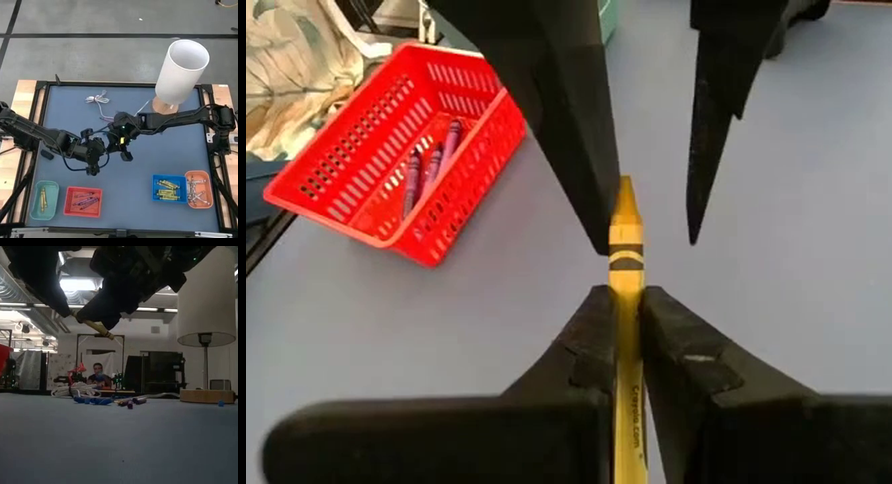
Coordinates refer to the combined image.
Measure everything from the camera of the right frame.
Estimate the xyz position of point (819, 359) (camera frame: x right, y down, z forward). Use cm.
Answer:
(12.4, 5.8, 21.0)

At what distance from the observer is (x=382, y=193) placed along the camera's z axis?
0.33m

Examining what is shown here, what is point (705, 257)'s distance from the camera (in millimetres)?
251

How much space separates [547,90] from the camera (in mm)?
94

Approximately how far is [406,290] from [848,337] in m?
0.26

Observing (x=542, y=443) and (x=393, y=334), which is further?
(x=393, y=334)

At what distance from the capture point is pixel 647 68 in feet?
1.13

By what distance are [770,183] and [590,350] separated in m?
0.24

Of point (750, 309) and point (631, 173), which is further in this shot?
point (631, 173)

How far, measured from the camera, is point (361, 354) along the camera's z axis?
26.9cm

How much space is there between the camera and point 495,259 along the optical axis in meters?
0.28

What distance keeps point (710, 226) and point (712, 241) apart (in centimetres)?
1.1

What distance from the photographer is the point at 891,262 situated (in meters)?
0.23

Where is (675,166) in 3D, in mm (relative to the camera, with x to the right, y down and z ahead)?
(71, -51, 289)

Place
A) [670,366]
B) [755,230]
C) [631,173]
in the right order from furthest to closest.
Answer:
[631,173] → [755,230] → [670,366]

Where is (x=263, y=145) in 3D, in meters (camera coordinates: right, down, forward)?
(-1.218, -0.383, 1.770)

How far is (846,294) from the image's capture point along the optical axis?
222 mm

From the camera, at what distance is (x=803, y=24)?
334 millimetres

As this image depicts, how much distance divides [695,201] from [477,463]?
0.255ft

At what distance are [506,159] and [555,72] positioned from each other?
22.8cm

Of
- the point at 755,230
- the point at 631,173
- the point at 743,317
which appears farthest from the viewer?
the point at 631,173

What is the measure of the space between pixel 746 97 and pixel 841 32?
0.32 metres

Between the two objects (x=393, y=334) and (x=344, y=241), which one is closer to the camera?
(x=393, y=334)
